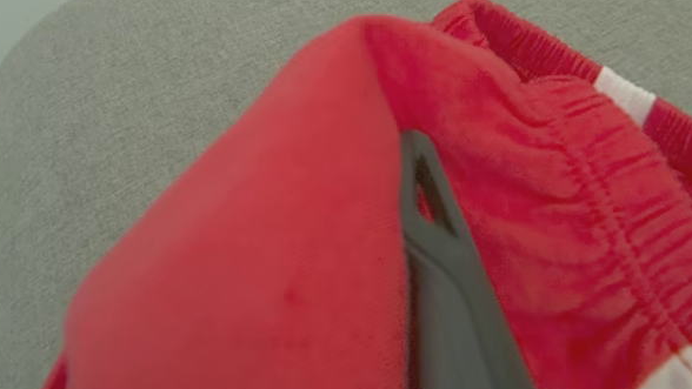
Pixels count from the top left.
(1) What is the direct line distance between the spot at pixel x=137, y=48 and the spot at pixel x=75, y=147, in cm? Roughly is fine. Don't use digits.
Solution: four centimetres
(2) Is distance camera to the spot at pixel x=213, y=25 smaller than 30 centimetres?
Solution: yes
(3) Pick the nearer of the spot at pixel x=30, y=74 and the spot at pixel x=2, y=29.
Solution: the spot at pixel x=30, y=74
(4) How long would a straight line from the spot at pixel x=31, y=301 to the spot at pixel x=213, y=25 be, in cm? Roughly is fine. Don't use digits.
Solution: ten centimetres
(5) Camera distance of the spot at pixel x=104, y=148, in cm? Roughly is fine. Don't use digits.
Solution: eighteen centimetres
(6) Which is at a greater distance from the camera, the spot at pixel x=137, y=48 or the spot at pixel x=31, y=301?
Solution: the spot at pixel x=137, y=48
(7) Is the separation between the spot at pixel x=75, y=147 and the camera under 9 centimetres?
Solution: no
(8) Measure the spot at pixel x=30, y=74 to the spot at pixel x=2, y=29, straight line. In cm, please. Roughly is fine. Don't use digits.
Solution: twenty-nine centimetres
